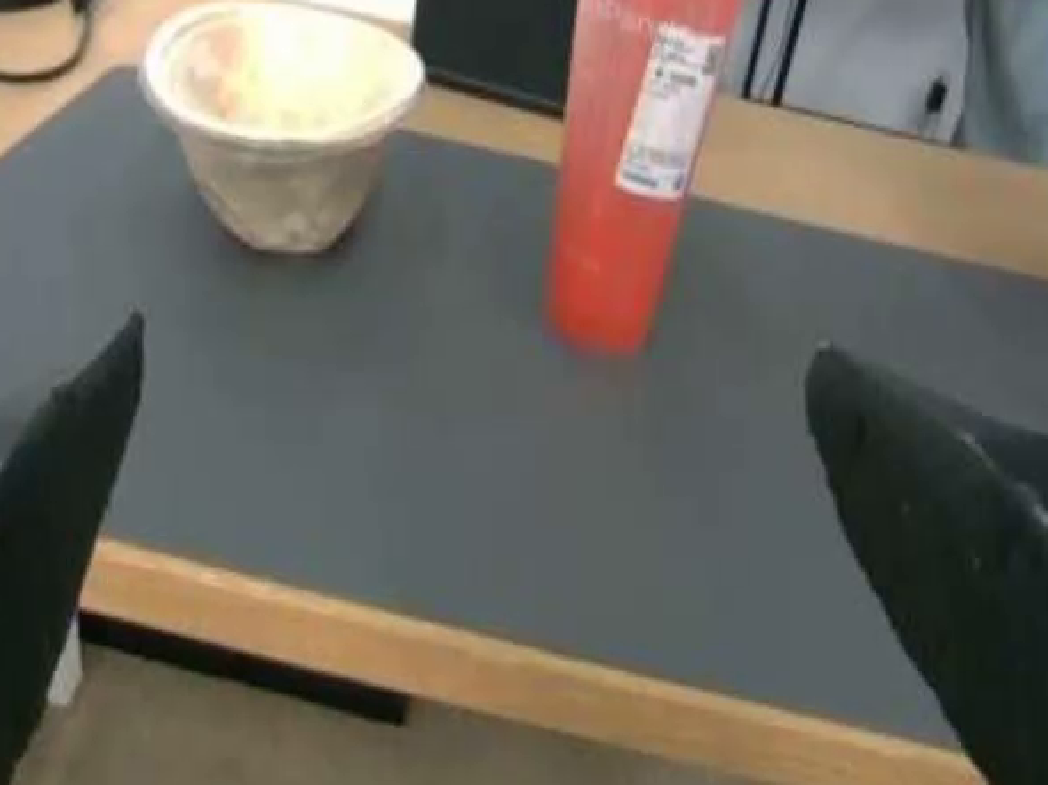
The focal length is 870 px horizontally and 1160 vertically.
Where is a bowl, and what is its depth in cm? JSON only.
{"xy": [279, 100], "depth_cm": 53.8}
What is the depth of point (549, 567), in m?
0.319
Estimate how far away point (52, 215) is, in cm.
45.7
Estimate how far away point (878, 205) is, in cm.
67.1
